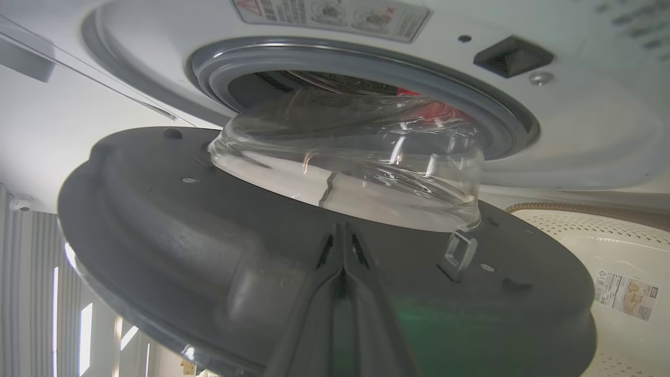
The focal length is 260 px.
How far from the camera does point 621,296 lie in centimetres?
38.5

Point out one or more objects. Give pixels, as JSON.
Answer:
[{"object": "clear glass bowl", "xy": [345, 178]}, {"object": "door", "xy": [183, 251]}, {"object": "white washing machine", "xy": [576, 141]}]

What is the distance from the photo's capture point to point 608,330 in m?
0.38

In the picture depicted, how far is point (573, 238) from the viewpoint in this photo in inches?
15.03
